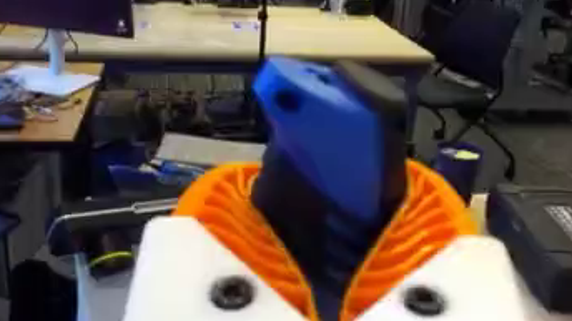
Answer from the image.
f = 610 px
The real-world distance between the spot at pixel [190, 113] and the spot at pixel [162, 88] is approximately 38 cm.
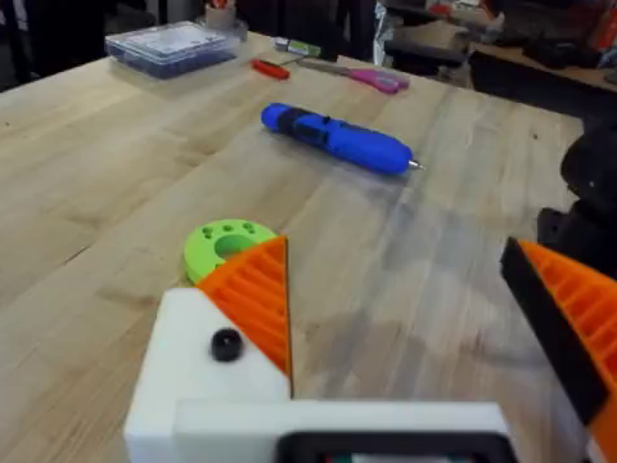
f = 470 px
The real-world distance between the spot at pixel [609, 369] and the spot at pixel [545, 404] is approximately 24 cm.
